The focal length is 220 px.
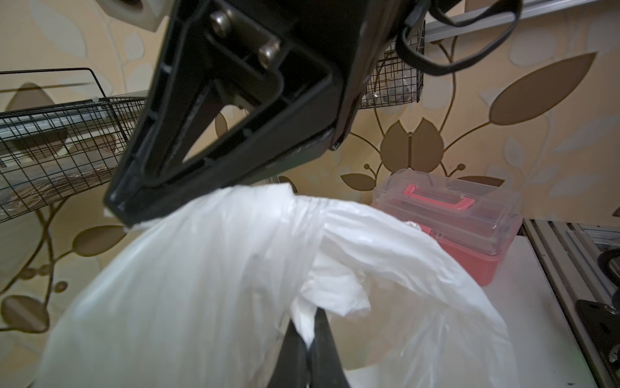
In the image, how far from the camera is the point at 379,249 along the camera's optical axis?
85 millimetres

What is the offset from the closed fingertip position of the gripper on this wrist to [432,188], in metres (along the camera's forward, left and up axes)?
(0.384, -0.273, 0.061)

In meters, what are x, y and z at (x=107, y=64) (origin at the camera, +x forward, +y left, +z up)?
(0.399, 0.374, 0.223)

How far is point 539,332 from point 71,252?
76.9cm

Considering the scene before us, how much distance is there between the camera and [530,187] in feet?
1.58

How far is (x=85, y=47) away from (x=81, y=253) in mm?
338

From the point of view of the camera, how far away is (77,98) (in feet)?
1.20

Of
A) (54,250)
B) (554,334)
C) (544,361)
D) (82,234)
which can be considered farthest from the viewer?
(82,234)

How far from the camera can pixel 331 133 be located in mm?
92

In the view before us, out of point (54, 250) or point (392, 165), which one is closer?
point (54, 250)

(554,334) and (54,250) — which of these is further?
(54,250)

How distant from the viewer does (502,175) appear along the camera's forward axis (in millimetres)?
497

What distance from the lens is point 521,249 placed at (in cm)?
44.6

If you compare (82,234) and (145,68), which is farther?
(145,68)

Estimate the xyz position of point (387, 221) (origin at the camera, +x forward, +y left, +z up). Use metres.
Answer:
(0.089, -0.032, -0.011)

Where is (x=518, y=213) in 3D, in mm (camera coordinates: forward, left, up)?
(400, -389, -36)

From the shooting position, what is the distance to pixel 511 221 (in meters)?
0.38

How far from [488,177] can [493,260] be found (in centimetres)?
23.3

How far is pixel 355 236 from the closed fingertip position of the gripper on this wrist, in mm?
41

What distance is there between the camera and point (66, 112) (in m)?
0.34

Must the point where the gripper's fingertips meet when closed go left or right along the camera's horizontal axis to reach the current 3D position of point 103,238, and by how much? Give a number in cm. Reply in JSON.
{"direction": "left", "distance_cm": 39.1}

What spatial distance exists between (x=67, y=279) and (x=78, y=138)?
22.6 centimetres

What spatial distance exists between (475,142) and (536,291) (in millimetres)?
293

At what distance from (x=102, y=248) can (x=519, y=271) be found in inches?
31.19

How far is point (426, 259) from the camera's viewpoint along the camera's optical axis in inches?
3.44

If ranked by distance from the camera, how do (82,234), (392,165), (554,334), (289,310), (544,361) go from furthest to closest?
(392,165)
(82,234)
(554,334)
(544,361)
(289,310)

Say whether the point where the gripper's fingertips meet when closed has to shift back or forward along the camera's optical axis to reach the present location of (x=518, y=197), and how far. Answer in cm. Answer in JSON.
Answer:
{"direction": "forward", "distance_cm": 30.4}
